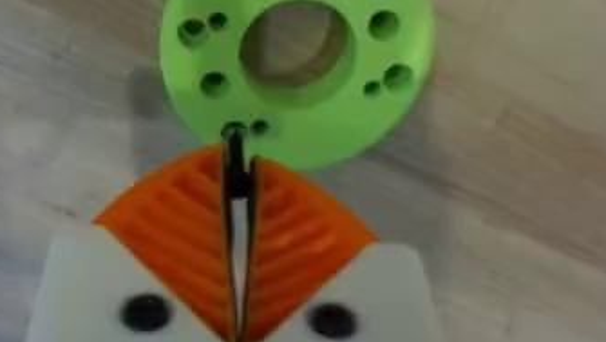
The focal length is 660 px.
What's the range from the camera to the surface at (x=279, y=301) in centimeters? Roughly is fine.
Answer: around 16 cm
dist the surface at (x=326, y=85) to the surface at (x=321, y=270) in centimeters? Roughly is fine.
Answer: around 8 cm
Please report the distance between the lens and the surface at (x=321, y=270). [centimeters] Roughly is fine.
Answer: around 16 cm
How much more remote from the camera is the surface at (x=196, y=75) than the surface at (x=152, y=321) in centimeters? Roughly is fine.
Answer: around 6 cm
